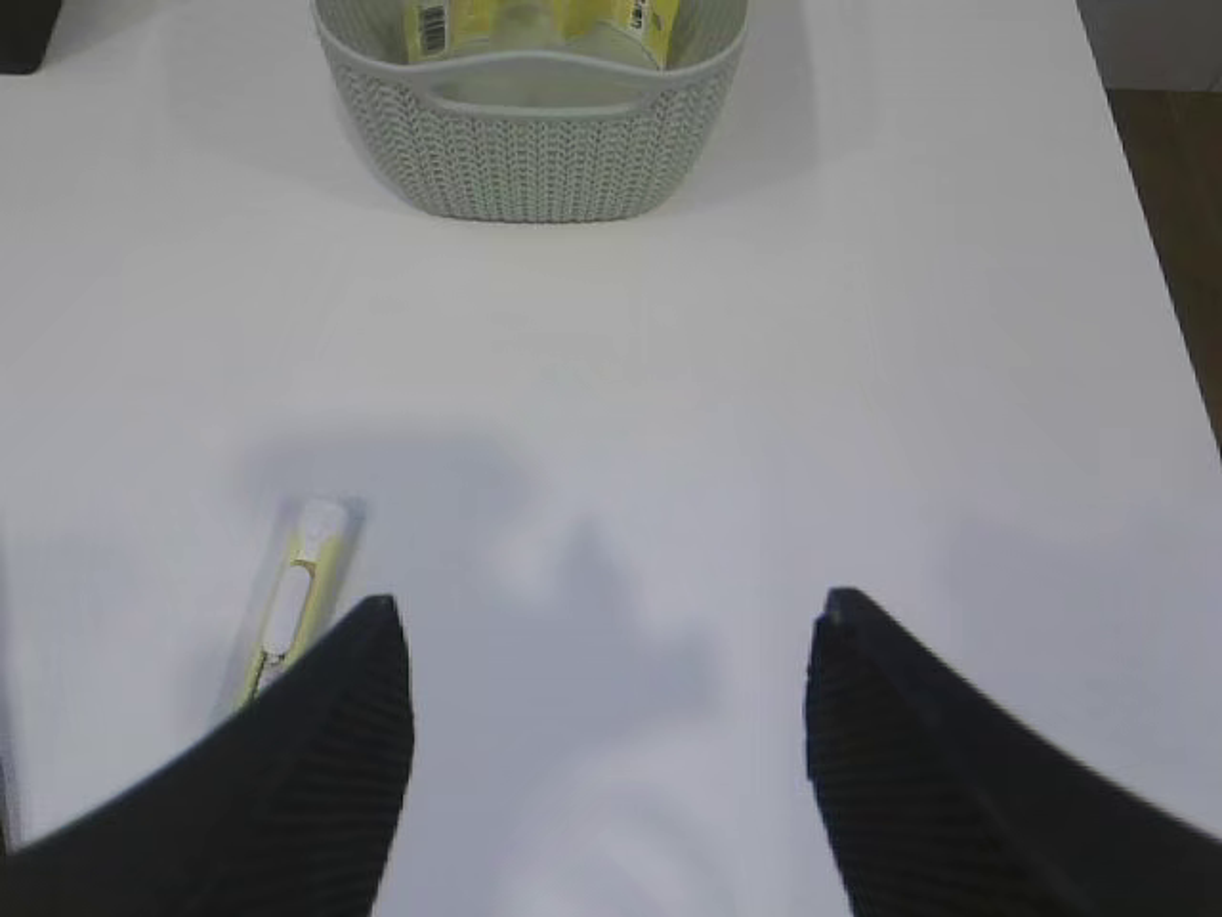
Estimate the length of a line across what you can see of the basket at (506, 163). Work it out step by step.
Physical size ≈ 13.1 cm
Opposite edges: (348, 111), (718, 111)
Size in pixels = 718 − 348 = 370 px
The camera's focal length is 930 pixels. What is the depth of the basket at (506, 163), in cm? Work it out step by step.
Depth = focal length × physical size / size in pixels = 930 × 13.1 / 370 = 32.9 cm
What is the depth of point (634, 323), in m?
0.367
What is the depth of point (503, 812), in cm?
28.6
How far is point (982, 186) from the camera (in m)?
0.408
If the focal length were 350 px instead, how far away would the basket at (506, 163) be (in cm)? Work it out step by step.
Depth = focal length × physical size / size in pixels = 350 × 13.1 / 370 = 12.4 cm
